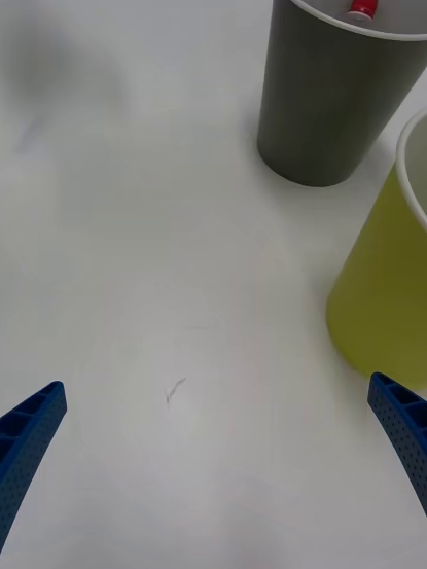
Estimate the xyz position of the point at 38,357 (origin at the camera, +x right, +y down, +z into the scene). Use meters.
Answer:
(-0.171, 0.071, 0.396)

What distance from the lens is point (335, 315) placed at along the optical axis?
436 millimetres

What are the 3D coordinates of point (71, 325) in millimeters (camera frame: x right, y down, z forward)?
(-146, 42, 418)

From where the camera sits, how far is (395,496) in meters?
0.385

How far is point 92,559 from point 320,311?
32.6cm

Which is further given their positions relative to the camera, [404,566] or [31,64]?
[31,64]

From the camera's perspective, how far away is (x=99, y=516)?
1.115 ft

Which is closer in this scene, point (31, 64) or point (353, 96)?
point (353, 96)

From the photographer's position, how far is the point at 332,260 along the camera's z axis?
20.02 inches

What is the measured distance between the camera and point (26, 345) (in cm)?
40.1

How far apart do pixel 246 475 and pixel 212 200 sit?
12.96 inches

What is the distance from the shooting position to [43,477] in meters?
0.347

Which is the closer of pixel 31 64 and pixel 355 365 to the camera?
pixel 355 365

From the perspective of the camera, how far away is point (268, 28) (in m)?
0.762

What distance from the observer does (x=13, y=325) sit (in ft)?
1.340

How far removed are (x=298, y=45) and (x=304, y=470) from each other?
42.2cm

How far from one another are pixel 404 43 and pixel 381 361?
0.983ft
